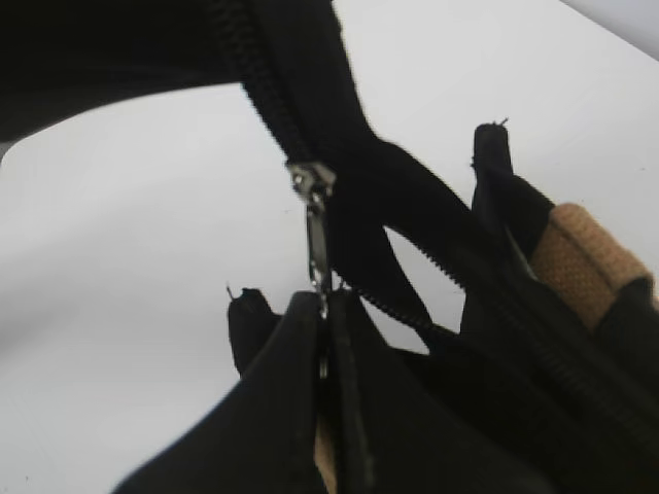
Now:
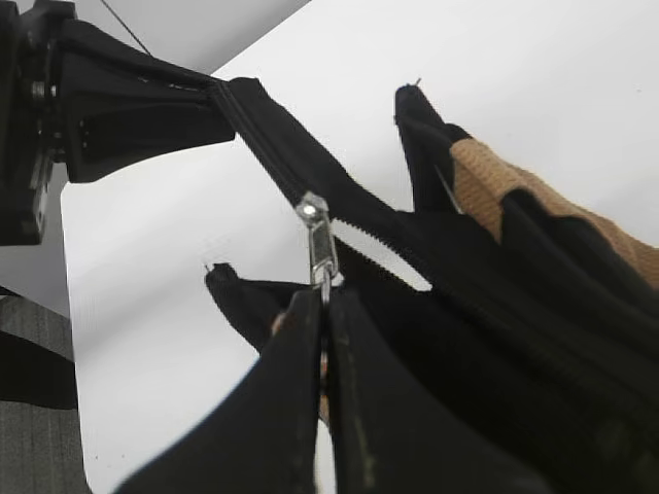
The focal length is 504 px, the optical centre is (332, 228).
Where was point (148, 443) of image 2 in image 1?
[63, 468]
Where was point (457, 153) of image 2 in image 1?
[562, 217]
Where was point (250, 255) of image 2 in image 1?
[216, 268]
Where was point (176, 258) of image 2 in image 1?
[128, 256]
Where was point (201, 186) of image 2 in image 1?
[169, 181]
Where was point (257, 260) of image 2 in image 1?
[224, 275]
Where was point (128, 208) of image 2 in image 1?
[78, 190]
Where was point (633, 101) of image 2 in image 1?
[641, 178]
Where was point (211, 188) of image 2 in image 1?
[180, 185]
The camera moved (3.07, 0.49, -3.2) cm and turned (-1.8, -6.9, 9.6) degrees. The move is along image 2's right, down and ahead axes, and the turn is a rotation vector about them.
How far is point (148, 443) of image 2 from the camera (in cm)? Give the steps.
Same point in image 1: (63, 468)
Lens distortion: small
Without the rotation = (63, 468) rotated by (1.8, 6.9, -9.6) degrees = (178, 472)
Parallax in x = 178 − 148 = 30 px
Pixels from centre = 178 − 332 = -154 px
Depth = (focal length × move right − pixels from centre × move ahead) / parallax = (504 × 3.07 − (-154) × (-3.2)) / 30 = (1547.28 − 492.8) / 30 = 1054.48 / 30 = 35.1 cm
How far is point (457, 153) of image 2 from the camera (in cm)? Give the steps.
Same point in image 1: (562, 217)
Lens distortion: small
Without the rotation = (562, 217) rotated by (1.8, 6.9, -9.6) degrees = (633, 154)
Parallax in x = 633 − 457 = 176 px
Pixels from centre = 633 − 332 = 301 px
Depth = (focal length × move right − pixels from centre × move ahead) / parallax = (504 × 3.07 − 301 × (-3.2)) / 176 = (1547.28 − (-963.2)) / 176 = 2510.48 / 176 = 14.3 cm
